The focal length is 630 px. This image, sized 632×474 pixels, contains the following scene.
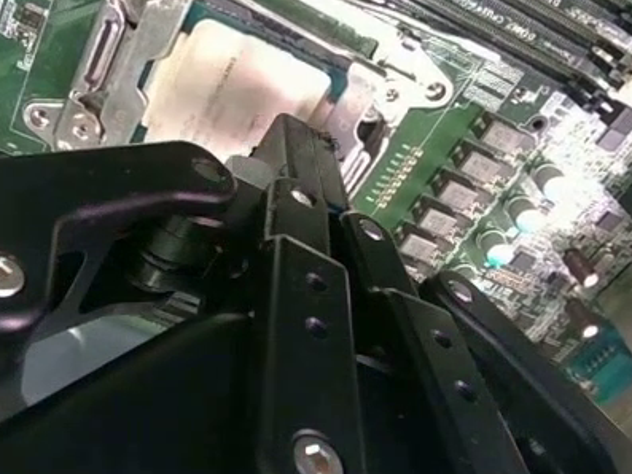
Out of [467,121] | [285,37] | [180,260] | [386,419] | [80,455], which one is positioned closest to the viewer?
[80,455]

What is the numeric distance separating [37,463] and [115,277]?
51mm

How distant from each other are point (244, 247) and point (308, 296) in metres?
0.026

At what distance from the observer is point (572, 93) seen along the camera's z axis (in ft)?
0.557

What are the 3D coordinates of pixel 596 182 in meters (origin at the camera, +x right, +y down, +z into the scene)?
(0.083, -0.017, 0.196)

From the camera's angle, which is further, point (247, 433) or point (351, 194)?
point (351, 194)

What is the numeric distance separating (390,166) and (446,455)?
119 millimetres

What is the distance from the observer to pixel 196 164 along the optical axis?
0.111m

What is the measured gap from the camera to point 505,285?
0.218 meters

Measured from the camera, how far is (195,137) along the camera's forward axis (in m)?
0.173

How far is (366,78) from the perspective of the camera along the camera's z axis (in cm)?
15.5

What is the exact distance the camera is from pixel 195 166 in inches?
4.35

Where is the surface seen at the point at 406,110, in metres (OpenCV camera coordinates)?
(0.025, -0.035, 0.174)

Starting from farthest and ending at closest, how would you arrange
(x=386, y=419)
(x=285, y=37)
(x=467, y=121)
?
1. (x=467, y=121)
2. (x=285, y=37)
3. (x=386, y=419)

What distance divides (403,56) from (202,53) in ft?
0.174

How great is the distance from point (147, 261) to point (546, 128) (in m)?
0.127

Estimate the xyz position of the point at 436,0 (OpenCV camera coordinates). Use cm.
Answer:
(3.0, -6.0, 15.8)

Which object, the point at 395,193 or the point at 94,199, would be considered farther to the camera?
the point at 395,193

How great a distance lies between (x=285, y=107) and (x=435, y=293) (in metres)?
0.069

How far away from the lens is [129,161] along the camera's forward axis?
100mm

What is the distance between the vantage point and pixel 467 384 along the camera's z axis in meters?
0.091

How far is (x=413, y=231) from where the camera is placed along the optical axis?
0.641 feet

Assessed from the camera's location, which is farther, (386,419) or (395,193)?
(395,193)
